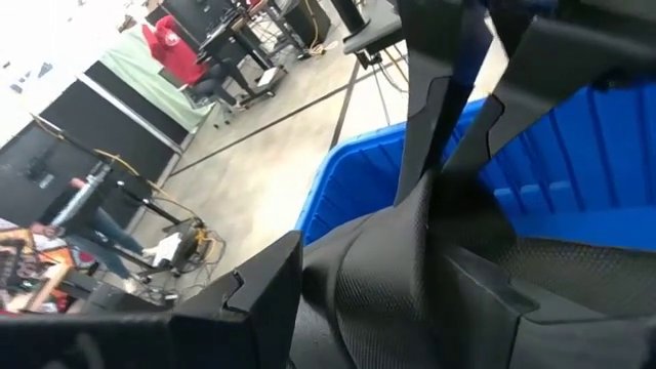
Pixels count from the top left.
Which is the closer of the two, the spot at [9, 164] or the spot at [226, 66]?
The spot at [9, 164].
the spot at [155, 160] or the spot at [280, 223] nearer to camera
The spot at [280, 223].
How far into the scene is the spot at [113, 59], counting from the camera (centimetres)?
Approximately 456 cm.
